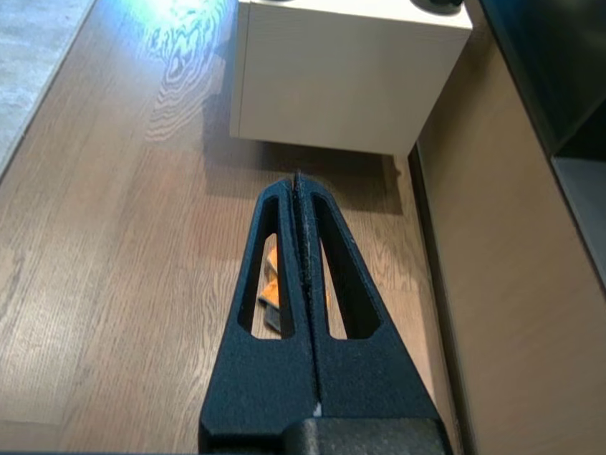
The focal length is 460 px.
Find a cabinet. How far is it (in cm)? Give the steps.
Position in the image: (340, 89)
Edges: (234, 35), (456, 61)
Size in the image = √((456 − 234)² + (61 − 35)²) = 224 px
True size ≈ 38.1 cm
Depth = focal length × true size / size in the image = 460 × 38.1 / 224 = 78.2 cm
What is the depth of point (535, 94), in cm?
64.6
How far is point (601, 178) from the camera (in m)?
0.58
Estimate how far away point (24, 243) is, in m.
0.88
